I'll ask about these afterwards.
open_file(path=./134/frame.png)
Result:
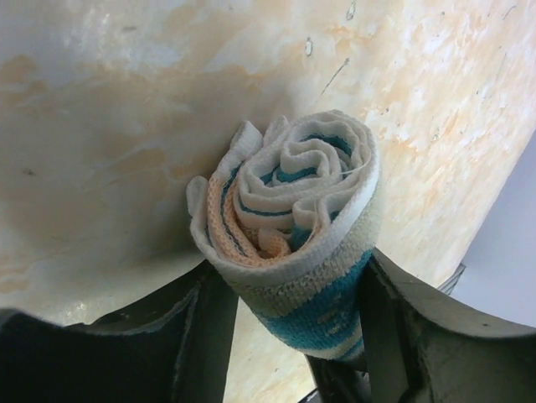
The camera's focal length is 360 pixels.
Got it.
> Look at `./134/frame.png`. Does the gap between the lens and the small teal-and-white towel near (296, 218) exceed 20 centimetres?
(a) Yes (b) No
b
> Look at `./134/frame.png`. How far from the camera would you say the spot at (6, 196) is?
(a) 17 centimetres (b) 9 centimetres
b
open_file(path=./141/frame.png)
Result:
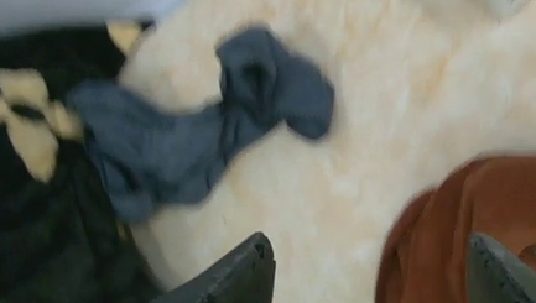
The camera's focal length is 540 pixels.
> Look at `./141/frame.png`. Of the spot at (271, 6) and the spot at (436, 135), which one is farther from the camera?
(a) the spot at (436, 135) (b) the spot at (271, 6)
b
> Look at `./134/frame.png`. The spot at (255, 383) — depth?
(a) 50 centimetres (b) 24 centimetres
b
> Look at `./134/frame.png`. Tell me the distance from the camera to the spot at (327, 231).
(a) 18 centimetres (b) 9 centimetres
b
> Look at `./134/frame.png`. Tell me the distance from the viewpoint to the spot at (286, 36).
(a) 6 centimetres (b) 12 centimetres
b
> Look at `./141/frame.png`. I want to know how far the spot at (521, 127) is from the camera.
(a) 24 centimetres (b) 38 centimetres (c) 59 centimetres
b
